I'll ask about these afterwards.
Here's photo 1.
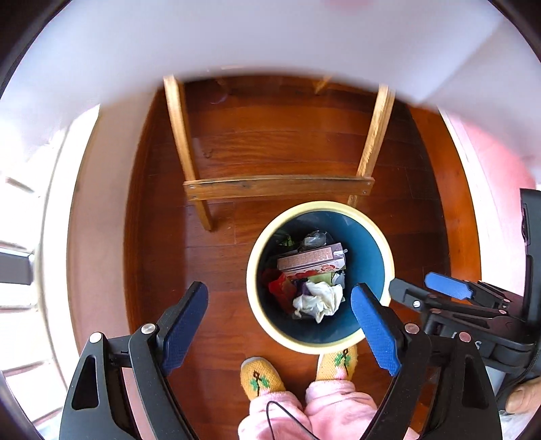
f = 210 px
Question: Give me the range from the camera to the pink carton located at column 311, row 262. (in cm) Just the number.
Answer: 43.4

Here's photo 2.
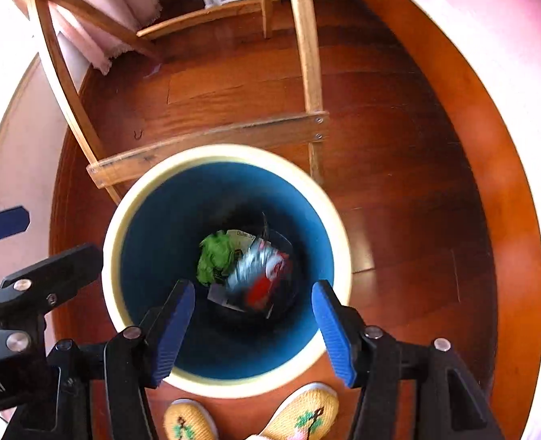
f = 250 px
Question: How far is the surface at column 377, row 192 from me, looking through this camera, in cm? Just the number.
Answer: 48.8

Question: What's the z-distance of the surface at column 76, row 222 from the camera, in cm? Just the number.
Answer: 52.0

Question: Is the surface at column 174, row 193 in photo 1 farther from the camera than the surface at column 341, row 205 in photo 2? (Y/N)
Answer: Y

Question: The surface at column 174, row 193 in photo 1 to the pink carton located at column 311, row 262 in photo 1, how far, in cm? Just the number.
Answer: 46.8

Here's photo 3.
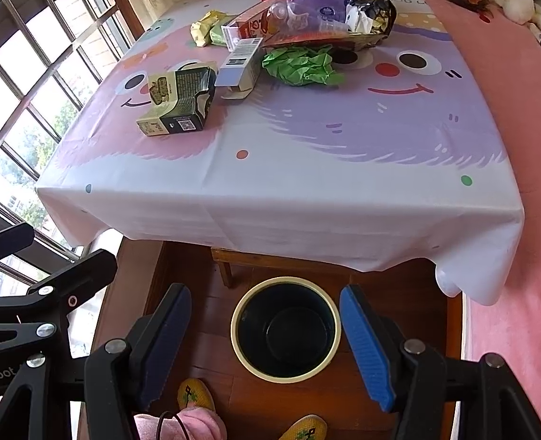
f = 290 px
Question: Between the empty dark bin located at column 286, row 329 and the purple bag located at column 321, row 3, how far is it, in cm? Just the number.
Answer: 85.1

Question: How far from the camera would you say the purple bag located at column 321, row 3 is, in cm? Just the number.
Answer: 37.1

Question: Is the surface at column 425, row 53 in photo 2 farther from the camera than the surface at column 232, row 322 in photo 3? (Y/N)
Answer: N

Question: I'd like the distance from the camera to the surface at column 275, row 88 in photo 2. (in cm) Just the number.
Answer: 56.9

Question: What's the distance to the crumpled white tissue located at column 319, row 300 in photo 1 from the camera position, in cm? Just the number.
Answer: 39.0

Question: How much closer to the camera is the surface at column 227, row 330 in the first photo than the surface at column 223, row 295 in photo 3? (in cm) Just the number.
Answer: 41.6

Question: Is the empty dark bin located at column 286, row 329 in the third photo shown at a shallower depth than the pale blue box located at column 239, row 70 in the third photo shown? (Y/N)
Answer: N

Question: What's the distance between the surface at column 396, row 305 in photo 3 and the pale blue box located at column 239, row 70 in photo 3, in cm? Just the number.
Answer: 78.2

